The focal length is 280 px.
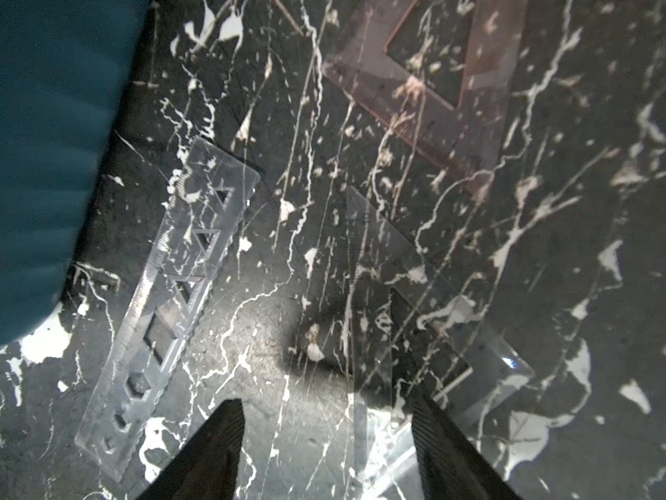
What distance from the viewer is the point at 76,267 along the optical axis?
132 millimetres

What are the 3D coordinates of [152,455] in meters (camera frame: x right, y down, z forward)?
(-0.090, 0.095, 0.137)

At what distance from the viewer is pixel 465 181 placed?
9.7 cm

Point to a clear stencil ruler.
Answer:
(166, 303)

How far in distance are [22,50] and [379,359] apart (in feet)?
0.466

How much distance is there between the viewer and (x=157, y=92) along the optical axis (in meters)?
0.114

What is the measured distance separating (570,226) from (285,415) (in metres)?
0.125

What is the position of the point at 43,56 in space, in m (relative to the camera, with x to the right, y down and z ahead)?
(-0.085, -0.053, 0.081)

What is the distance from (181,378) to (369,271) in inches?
3.89

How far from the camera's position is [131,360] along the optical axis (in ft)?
0.431

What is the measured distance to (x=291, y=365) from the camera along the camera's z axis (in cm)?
11.6

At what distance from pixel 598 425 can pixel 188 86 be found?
190 mm

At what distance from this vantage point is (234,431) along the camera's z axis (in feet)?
0.301

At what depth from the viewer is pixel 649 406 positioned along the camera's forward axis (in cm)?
9.4

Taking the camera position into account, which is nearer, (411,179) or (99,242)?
(411,179)

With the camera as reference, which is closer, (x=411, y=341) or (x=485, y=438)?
(x=485, y=438)

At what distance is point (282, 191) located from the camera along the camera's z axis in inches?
4.29

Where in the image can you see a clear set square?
[372, 251]

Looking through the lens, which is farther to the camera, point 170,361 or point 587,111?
point 170,361
